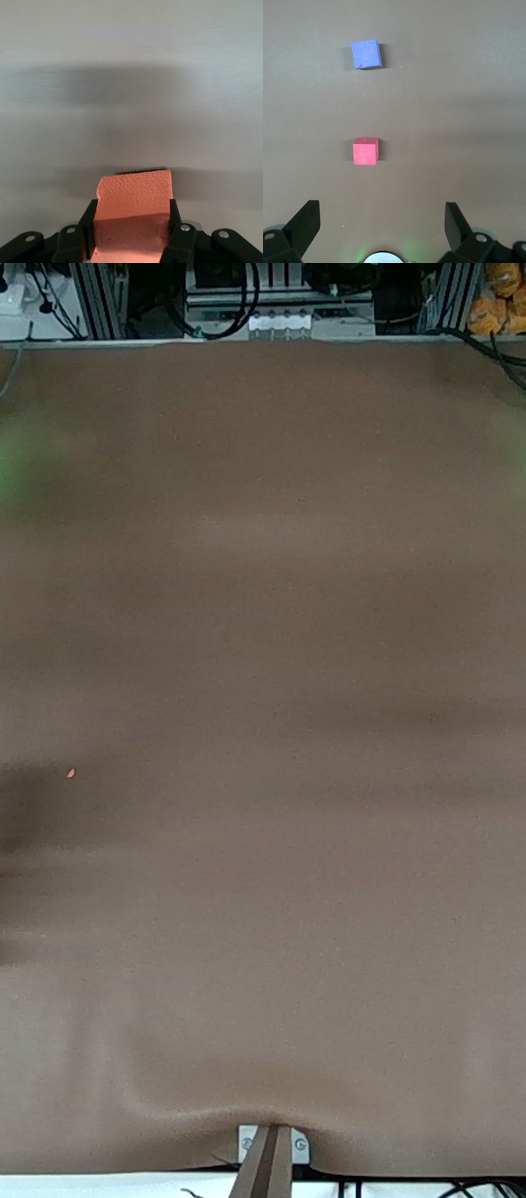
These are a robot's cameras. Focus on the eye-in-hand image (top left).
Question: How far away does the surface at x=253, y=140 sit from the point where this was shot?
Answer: Depth: 0.170 meters.

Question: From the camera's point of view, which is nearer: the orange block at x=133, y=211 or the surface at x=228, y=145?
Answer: The orange block at x=133, y=211 is nearer.

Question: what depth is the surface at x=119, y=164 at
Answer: Its depth is about 0.197 meters.

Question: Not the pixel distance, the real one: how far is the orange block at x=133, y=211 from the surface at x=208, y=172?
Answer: approx 0.085 meters

